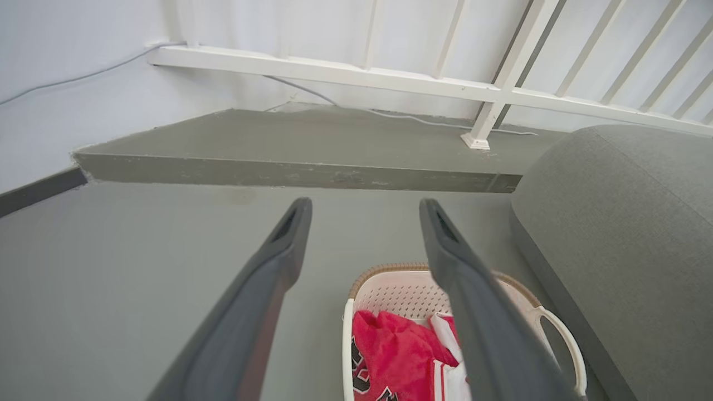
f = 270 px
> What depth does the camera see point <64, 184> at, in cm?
55 cm.
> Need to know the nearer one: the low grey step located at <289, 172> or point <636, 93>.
The low grey step located at <289, 172> is nearer the lens.
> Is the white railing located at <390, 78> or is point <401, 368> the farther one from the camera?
That would be the white railing located at <390, 78>.
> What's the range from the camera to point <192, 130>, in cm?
Estimated at 67 cm.
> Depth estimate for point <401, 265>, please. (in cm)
That's 40 cm.
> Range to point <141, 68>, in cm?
Looks like 55 cm.
